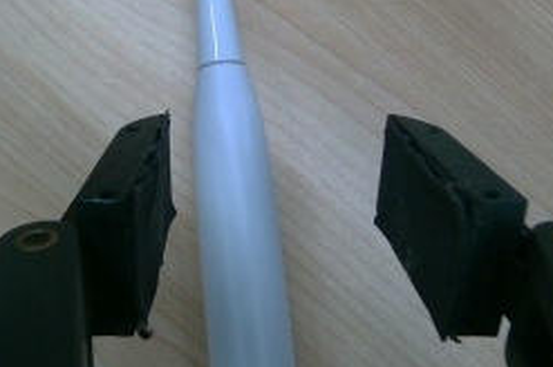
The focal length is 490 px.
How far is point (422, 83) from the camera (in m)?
0.171
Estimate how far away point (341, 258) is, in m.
0.160
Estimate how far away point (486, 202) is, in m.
0.068
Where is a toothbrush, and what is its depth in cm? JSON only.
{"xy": [242, 258], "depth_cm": 13.9}
